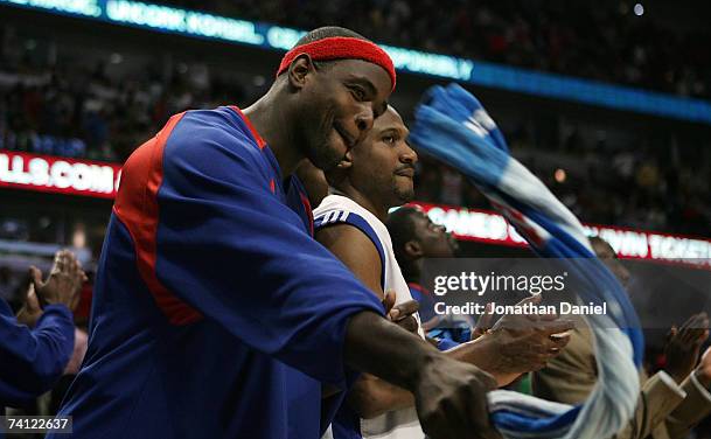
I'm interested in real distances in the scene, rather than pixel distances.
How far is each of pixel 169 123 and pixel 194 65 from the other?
1348 inches

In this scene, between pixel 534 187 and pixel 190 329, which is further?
pixel 190 329

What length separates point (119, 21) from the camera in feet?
109

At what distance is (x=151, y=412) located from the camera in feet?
10.8

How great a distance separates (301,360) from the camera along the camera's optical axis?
105 inches

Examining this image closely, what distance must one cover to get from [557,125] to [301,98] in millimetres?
42108

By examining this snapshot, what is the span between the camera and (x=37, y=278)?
22.3ft

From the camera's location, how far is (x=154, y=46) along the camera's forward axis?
3675cm

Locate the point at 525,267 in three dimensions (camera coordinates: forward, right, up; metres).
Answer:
(3.71, 0.32, -0.09)

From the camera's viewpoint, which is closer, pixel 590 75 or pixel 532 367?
pixel 532 367

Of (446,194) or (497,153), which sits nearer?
(497,153)

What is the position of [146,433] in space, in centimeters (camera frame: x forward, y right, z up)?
(327, -35, -35)

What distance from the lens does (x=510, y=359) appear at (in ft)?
14.1

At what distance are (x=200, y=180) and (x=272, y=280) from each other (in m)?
0.32

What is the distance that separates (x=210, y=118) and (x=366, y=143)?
8.42ft

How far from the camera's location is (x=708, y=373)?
4.96m

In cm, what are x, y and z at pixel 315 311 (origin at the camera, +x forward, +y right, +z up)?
(261, -5, -12)

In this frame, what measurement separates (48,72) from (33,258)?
687 cm

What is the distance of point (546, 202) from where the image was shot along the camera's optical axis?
274cm

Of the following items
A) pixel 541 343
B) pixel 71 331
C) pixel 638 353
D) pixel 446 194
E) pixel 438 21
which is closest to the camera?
pixel 638 353

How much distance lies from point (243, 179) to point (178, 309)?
330mm

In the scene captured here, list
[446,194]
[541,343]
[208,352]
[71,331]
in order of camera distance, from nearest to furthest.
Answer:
[208,352]
[541,343]
[71,331]
[446,194]

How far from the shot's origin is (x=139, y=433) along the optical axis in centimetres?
327
